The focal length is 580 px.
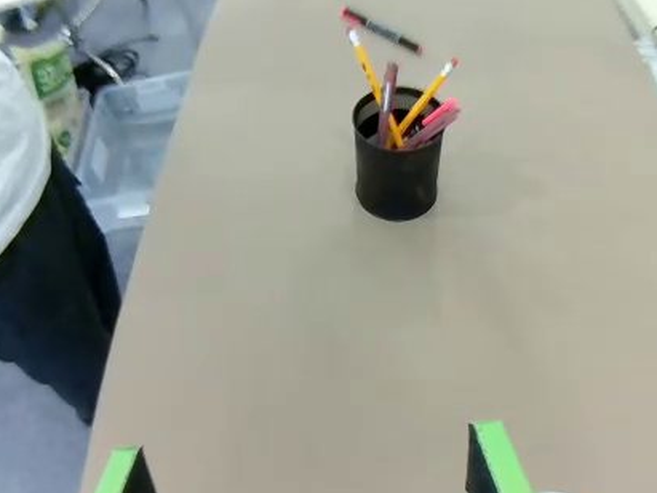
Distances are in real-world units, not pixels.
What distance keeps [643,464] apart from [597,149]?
13.62 inches

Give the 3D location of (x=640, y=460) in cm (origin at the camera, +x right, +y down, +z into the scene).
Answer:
(26.2, 17.3, 41.3)

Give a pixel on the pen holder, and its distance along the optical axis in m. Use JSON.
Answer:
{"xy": [395, 159], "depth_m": 0.492}

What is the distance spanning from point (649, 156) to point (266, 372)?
48.5 centimetres

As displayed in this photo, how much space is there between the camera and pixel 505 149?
60.3 cm

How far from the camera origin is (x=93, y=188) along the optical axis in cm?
172.6

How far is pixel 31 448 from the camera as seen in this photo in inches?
53.50

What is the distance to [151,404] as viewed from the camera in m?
0.470

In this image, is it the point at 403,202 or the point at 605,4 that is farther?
the point at 605,4

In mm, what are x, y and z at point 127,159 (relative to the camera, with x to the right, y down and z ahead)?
(-695, -310, 1922)

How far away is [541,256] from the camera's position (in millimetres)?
527

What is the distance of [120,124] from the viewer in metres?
1.952

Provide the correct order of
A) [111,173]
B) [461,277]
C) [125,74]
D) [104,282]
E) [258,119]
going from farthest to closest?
[125,74] > [111,173] > [104,282] > [258,119] > [461,277]

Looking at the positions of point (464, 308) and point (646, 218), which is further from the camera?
point (646, 218)

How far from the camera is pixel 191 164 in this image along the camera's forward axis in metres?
0.621

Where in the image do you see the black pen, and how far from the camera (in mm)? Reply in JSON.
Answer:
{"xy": [379, 32], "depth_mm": 724}

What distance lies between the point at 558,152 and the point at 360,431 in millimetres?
369

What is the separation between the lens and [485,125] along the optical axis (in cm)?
62.5

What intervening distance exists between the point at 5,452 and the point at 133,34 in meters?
1.828
